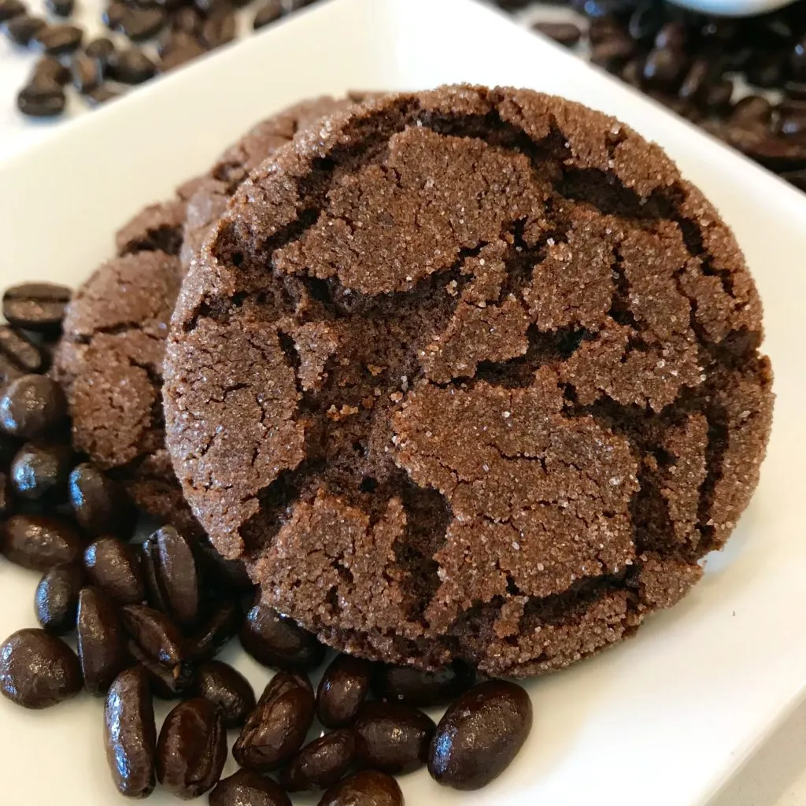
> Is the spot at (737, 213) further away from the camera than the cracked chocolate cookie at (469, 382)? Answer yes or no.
Yes.
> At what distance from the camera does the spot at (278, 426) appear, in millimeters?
138 millimetres.
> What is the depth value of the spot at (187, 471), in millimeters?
141 millimetres.
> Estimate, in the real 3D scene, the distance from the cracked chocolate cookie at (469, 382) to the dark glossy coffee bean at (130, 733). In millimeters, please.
51 millimetres.
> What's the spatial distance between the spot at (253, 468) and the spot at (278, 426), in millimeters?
5 millimetres.
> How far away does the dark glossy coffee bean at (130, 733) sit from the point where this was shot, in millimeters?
131 millimetres.
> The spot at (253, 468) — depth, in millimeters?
138 millimetres.
